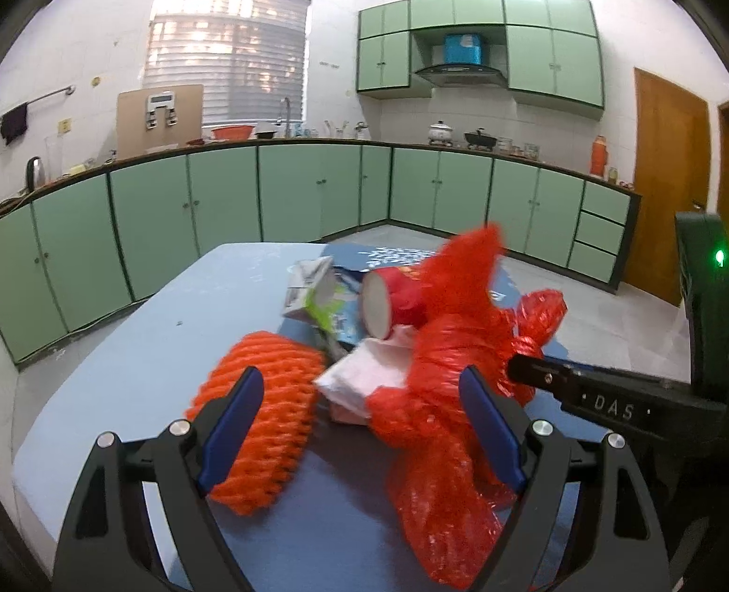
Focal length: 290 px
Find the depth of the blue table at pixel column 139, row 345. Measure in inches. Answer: It's about 10 inches away.
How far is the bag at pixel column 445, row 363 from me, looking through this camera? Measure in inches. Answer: Looks like 6 inches.
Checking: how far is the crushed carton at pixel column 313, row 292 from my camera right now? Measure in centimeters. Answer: 19 centimeters, roughly.
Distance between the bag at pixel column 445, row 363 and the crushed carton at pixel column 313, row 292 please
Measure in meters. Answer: Looks like 0.10 meters.
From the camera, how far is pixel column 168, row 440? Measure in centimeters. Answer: Roughly 6 centimeters from the viewpoint.
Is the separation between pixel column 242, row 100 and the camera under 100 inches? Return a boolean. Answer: True
